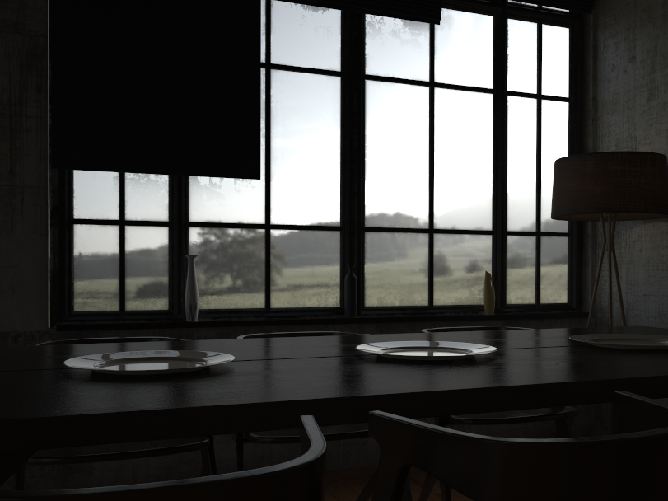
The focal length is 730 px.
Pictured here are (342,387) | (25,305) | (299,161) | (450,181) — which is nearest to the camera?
(342,387)

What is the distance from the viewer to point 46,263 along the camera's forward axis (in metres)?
4.21

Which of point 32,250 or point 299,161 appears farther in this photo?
point 299,161

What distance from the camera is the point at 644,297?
5.03 m

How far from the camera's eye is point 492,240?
5335mm

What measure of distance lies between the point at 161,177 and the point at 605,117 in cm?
328

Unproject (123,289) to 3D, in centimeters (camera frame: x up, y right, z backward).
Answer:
(-24, -126, -443)

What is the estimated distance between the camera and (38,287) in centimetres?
419

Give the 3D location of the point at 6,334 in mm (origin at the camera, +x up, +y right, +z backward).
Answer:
(-466, -1819, -4123)

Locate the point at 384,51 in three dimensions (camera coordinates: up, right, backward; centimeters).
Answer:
(137, 35, -507)

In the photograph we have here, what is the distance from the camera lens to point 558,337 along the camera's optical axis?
340cm

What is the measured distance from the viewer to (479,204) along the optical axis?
5.31 m

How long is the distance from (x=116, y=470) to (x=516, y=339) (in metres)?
2.50

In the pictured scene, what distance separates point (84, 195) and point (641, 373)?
3.33 meters

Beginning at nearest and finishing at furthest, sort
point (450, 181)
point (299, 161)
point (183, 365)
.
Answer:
point (183, 365) < point (299, 161) < point (450, 181)

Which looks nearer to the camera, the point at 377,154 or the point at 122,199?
the point at 122,199

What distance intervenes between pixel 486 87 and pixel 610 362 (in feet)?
10.9

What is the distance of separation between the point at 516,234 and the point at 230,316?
223cm

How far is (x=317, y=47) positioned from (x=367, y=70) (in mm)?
379

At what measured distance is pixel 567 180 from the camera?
4.66 metres

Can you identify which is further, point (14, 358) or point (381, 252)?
point (381, 252)

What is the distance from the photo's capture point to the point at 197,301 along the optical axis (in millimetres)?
4464

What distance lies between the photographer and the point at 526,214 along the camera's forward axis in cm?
544
